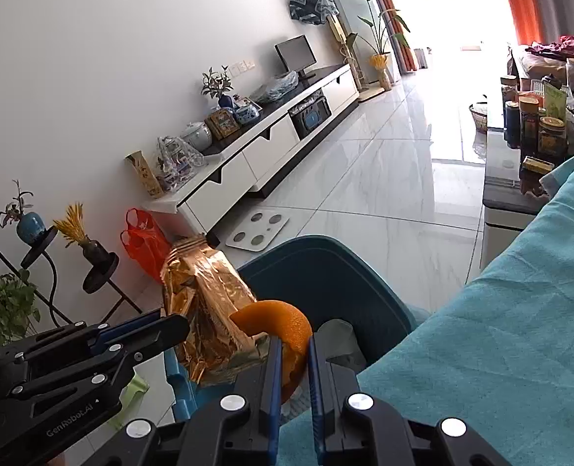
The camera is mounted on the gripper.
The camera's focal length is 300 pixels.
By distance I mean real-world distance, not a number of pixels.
how far between the spot at pixel x=450, y=191 and the spot at pixel x=438, y=88
Approx. 68.4 inches.
how far between the spot at pixel x=209, y=316 and the spot at pixel x=80, y=100
Approx. 66.4 inches.
how far between the spot at pixel x=321, y=239 and the spot at pixel x=385, y=259
Approx. 36.6 inches.
Need depth of the spot at pixel x=321, y=239 from the camera.
Approx. 11.6 inches.
Is the spot at pixel x=438, y=88 set back farther from the camera than the spot at pixel x=460, y=341?
Yep.
does the spot at pixel x=450, y=191 exceed 24 inches in distance from the camera
Yep.
